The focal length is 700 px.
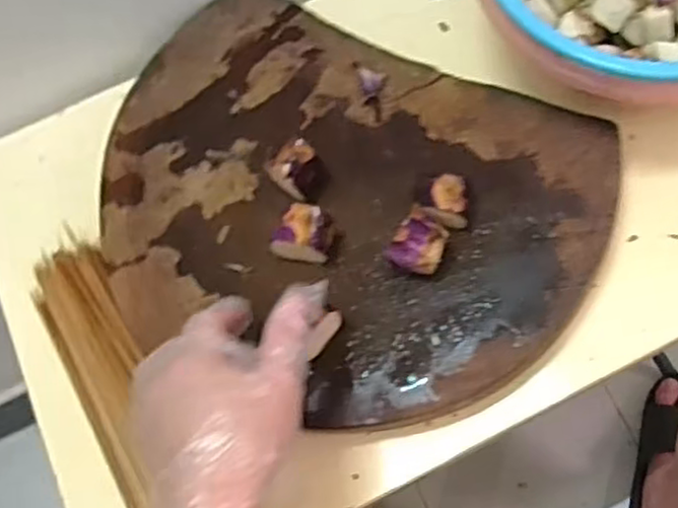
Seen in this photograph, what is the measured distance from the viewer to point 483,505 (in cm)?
91.4

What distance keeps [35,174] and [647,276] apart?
49.4 cm

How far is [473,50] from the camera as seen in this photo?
0.587m

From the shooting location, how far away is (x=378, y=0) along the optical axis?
630mm

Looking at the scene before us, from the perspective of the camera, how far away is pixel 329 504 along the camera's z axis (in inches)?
19.15

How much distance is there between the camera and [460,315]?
476 mm

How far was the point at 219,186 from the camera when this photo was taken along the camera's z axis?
0.559 meters

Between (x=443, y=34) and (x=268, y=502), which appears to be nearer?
(x=268, y=502)

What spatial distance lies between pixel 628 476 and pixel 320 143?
647 millimetres

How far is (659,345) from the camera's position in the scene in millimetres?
471

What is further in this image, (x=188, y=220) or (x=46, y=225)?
(x=46, y=225)

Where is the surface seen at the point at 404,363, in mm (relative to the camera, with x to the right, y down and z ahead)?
(47, 75, 473)

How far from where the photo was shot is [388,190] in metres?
0.524

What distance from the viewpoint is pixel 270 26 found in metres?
0.601

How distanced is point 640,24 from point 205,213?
34.2 centimetres

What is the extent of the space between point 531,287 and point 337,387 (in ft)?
0.493

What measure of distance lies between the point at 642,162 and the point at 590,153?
0.055 m

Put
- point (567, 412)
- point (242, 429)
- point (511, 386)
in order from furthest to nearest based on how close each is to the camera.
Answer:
1. point (567, 412)
2. point (511, 386)
3. point (242, 429)

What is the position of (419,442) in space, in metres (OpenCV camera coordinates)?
(0.059, 0.135, 0.491)

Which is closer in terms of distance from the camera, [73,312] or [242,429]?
[242,429]

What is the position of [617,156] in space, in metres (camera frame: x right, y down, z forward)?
(0.205, -0.072, 0.489)

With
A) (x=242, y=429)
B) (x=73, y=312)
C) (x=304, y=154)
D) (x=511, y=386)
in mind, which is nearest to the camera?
(x=242, y=429)

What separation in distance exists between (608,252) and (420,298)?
15.1cm
